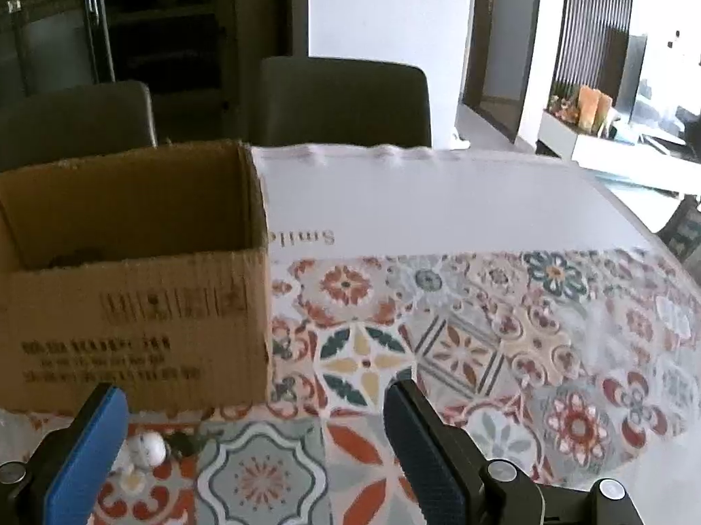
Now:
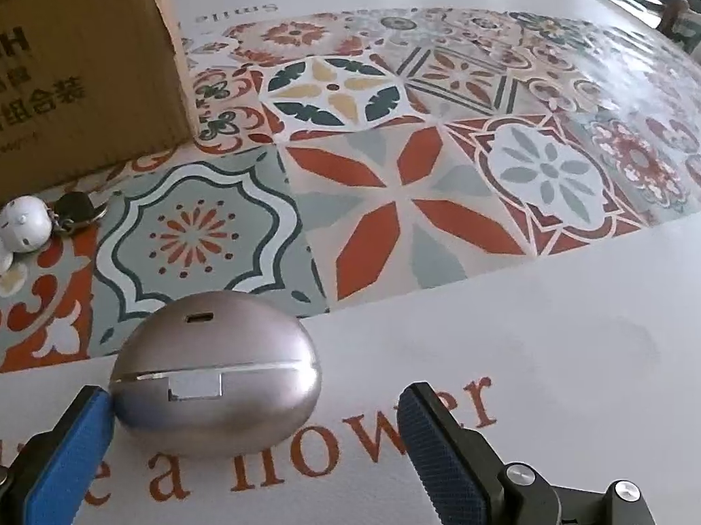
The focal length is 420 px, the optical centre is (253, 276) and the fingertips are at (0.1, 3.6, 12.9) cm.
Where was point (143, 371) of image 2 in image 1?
out of view
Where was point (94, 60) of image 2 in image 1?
[213, 362]
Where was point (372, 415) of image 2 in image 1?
out of view
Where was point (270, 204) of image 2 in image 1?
[311, 469]
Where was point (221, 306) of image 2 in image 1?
out of view
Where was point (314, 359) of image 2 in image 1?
out of view
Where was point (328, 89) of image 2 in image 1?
[362, 366]
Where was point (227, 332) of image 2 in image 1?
out of view
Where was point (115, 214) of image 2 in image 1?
[210, 453]
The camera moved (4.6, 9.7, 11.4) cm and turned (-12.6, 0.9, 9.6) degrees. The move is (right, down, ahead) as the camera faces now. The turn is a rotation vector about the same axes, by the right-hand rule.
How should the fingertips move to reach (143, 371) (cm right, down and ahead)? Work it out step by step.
In image 1: out of view, so can't triangulate
Estimated depth ≈ 11.0 cm
Right of the camera ≈ -3.0 cm
Down from the camera ≈ 2.6 cm
From the fingertips = (right, down, depth) − fingertips = (-3.0, 2.6, 11.0) − (0.1, 3.6, 12.9) = (-3.1, -1.0, -1.9) cm
Would closing now pinch that exact spot? maybe
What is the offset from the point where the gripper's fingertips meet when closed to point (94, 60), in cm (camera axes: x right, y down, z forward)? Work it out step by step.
In image 1: (213, 362)
Lens distortion: too large to triangulate
Estimated depth ≈ 15.9 cm
Right of the camera ≈ -7.1 cm
Down from the camera ≈ -9.6 cm
From the fingertips = (right, down, depth) − fingertips = (-7.1, -9.6, 15.9) − (0.1, 3.6, 12.9) = (-7.2, -13.2, 3.0) cm
Would closing now pinch that exact spot? no
